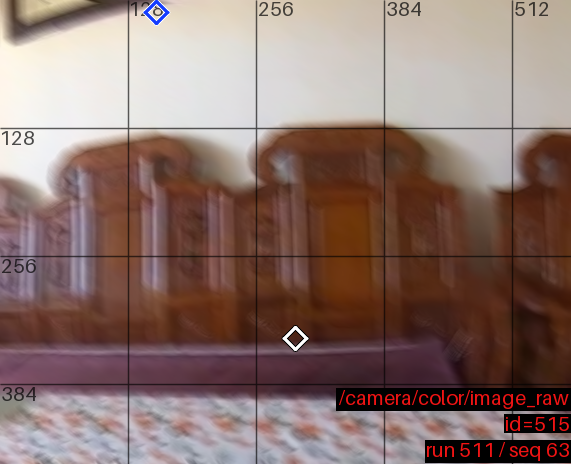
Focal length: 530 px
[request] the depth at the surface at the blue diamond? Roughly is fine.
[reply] 1.7 metres
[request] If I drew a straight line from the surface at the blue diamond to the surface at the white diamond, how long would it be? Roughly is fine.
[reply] 1.2 metres
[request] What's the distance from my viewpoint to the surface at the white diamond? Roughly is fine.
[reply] 1.5 metres
